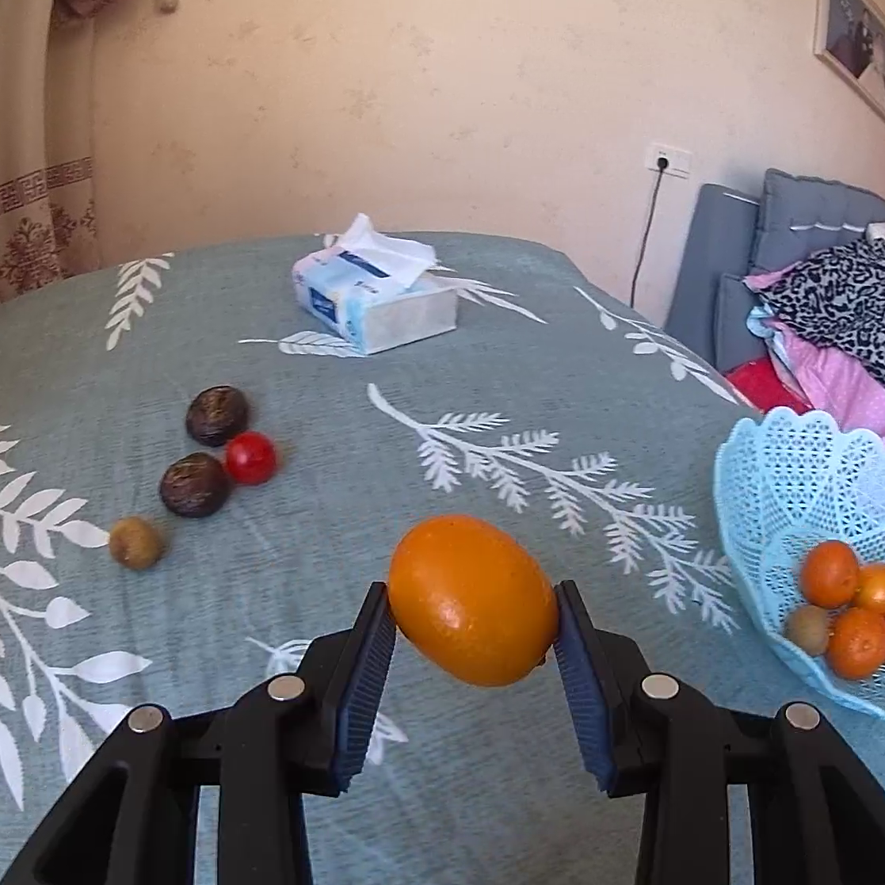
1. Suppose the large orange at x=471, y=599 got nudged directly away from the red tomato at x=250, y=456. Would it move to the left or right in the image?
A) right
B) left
A
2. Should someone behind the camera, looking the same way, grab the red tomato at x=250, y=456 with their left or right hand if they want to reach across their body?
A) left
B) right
B
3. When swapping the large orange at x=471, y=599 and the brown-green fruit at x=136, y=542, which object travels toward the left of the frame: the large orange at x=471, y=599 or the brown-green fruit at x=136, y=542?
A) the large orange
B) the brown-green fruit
A
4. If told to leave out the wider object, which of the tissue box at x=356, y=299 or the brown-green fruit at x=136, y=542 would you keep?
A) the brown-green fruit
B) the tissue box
A
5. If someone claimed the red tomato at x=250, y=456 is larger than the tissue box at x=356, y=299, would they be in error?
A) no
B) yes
B
